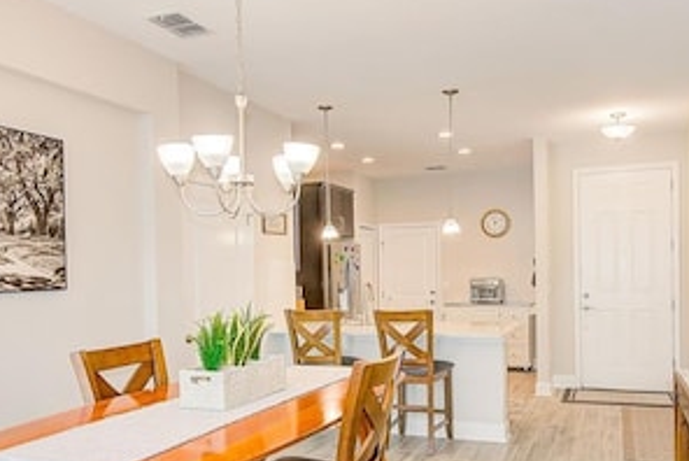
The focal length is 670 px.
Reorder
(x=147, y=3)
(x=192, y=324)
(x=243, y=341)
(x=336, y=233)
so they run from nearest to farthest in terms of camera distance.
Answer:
(x=243, y=341) < (x=147, y=3) < (x=192, y=324) < (x=336, y=233)

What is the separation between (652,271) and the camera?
20.5 ft

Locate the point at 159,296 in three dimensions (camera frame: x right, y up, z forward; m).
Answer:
(-1.07, -0.40, 3.90)

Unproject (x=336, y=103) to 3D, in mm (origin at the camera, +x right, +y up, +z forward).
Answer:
(-50, 941, 5113)

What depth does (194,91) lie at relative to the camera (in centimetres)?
446

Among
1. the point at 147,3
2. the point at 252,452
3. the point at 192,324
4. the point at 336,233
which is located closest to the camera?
the point at 252,452

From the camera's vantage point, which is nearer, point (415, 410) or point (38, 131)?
point (38, 131)

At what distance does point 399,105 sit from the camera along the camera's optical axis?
5.18 m

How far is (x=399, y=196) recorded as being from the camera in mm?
8941

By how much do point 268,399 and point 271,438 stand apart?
1.62 feet

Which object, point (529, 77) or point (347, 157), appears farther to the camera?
point (347, 157)

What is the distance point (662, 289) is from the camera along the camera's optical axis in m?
6.24

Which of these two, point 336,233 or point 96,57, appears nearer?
point 96,57

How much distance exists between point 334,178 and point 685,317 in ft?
13.9

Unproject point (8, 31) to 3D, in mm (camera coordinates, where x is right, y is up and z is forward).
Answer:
(-1468, 861, 3045)

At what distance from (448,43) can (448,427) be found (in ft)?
8.44

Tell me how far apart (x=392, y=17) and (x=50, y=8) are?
1.63 meters

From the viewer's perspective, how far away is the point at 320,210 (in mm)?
6498

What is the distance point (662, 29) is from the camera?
3608 millimetres

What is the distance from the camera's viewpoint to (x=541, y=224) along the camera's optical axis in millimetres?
6296

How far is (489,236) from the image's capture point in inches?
333

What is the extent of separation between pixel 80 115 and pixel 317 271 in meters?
3.24

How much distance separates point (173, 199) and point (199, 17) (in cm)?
114
